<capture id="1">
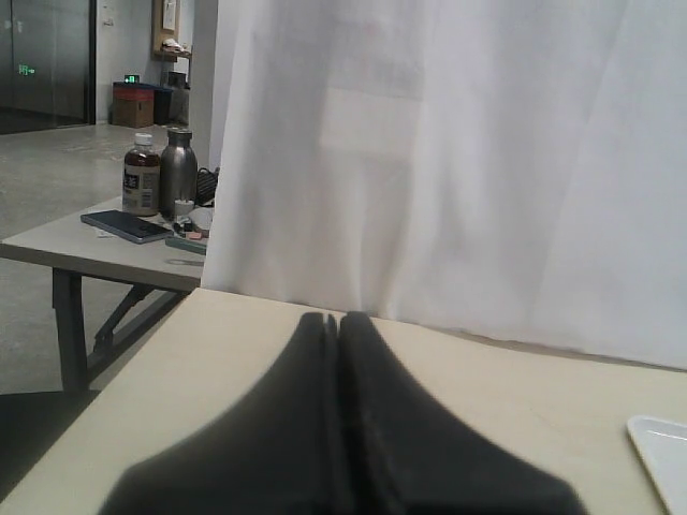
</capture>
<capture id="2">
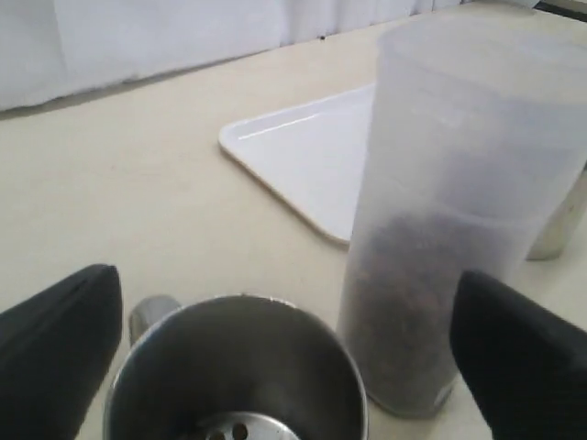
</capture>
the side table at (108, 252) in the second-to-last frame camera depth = 0.835 meters.
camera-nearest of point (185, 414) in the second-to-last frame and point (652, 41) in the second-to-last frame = Point (185, 414) in the second-to-last frame.
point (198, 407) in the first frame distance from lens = 0.487 meters.
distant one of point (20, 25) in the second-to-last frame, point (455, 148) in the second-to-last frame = Point (20, 25) in the second-to-last frame.
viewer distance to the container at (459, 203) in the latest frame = 0.149 meters.
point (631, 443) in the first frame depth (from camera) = 0.520 meters.
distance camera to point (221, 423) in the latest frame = 0.204 meters.
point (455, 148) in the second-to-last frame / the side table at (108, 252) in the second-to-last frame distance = 0.557 meters.
